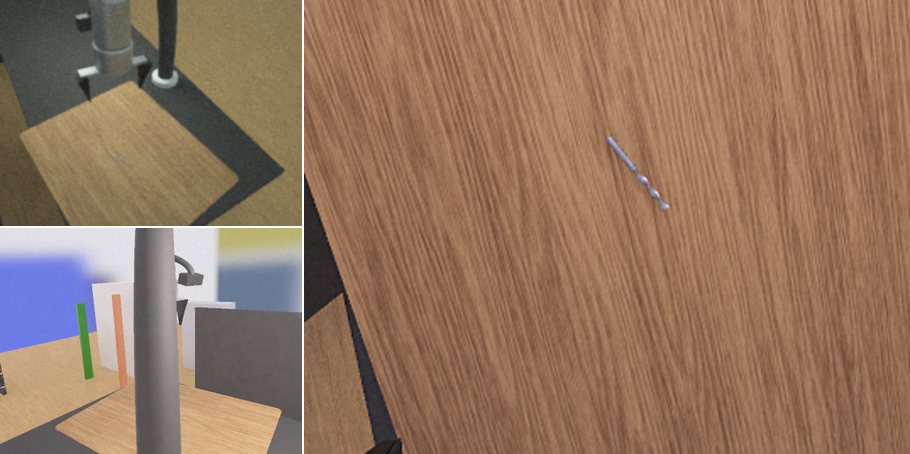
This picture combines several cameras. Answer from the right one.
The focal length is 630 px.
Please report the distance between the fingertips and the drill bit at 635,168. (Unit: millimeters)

The gap is 242 millimeters.

